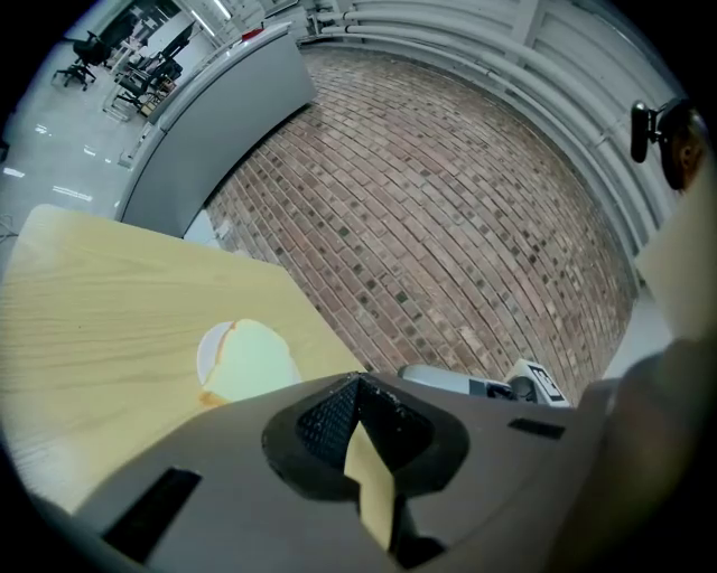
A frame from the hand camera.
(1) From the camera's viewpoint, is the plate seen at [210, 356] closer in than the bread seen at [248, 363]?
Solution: Yes
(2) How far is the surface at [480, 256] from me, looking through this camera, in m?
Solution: About 0.635m
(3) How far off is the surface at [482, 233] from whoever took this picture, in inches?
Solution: About 25.0in
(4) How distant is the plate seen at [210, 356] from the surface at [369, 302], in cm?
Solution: About 60.6cm
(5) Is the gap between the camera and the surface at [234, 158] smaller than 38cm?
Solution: No
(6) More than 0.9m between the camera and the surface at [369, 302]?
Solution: No
